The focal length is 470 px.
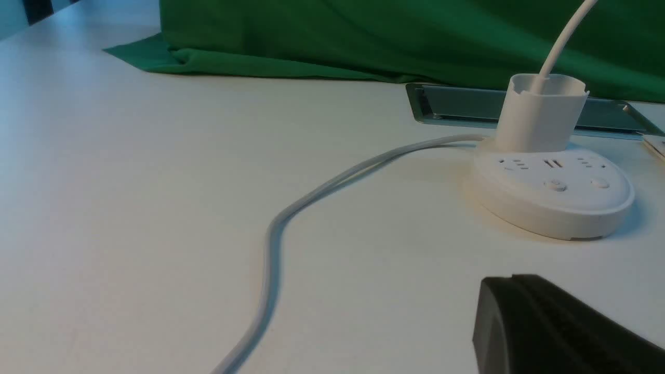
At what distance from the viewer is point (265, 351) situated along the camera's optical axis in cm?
26.8

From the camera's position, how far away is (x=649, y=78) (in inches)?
24.93

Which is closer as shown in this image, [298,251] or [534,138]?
[298,251]

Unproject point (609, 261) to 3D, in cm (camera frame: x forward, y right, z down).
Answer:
(35.8, 20.8, 5.2)

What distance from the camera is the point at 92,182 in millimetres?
388

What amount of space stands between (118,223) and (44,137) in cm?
16.0

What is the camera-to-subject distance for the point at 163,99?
525 mm

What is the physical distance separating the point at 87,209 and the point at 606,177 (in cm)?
41.9

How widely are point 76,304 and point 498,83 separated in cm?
55.6

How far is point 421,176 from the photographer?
1.432 feet

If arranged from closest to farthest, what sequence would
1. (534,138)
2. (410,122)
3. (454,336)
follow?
(454,336), (534,138), (410,122)

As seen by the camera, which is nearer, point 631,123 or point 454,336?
point 454,336

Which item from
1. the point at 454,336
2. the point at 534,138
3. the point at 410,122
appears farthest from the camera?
the point at 410,122

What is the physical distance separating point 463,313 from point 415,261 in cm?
5.3

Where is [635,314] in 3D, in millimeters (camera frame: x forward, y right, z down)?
(315, 201, 82)

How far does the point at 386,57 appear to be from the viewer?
607mm

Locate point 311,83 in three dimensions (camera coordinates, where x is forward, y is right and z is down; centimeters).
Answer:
(59.9, -2.9, -13.9)

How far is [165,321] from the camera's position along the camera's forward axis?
280 mm

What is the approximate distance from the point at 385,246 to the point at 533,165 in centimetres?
15.6

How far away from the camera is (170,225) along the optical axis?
13.84 inches

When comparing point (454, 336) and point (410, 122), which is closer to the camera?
point (454, 336)

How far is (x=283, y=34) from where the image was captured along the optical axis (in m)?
0.578

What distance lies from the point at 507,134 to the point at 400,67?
235mm
